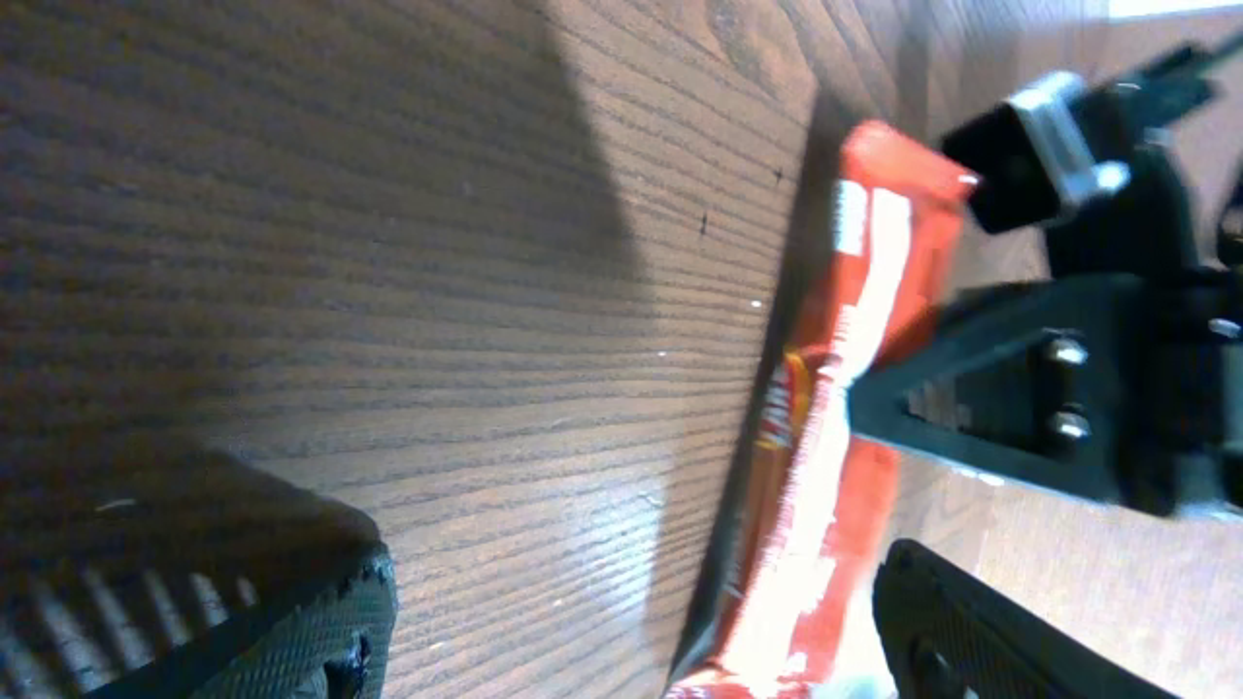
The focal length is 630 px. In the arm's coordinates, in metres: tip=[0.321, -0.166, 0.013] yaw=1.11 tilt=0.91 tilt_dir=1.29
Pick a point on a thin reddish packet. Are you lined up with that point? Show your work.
Thin reddish packet: pixel (822, 482)
Going straight down, the gripper lands at: (479, 500)
Offset right in the picture ≈ 0.101 m
Offset up in the picture ≈ -0.031 m (as if seen from straight overhead; perspective puts the point's pixel above the landing spot)
Picture right, in the arm's axes = (cos(yaw), sin(yaw)) = (cos(1.11), sin(1.11)) = (0.445, 0.896)
Picture up, in the arm's axes = (-sin(yaw), cos(yaw)) = (-0.896, 0.445)
Move = offset right × picture right + offset up × picture up = 0.101 × (0.445, 0.896) + (-0.031) × (-0.896, 0.445) = (0.073, 0.077) m
Target = tip + move = (0.321, -0.166) + (0.073, 0.077) = (0.394, -0.089) m
Length of the move = √(0.073² + 0.077²) = 0.106 m
Lined up (within 0.02 m)? 0.106 ≥ 0.02, so no
